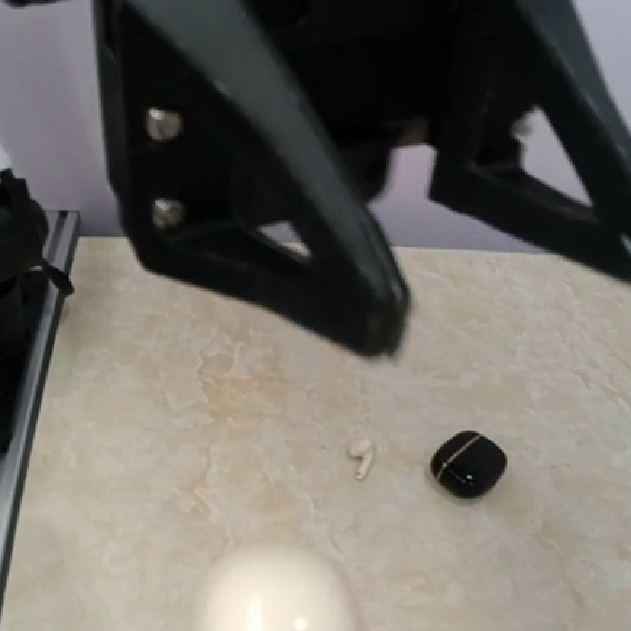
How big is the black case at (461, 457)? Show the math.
True size ~ 4.4 cm
Opposite edges: (446, 442), (491, 487)
Apparent size = sqrt((491 - 446)**2 + (487 - 442)**2) = 64 px
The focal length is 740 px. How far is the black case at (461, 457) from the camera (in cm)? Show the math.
Depth = focal length * true size / apparent size = 740 * 4.4 / 64 = 50.9 cm
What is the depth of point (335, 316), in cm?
11.6
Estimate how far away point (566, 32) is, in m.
0.145
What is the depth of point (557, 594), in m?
0.446
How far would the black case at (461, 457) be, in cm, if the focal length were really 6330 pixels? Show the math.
Depth = focal length * true size / apparent size = 6330 * 4.4 / 64 = 435.2 cm
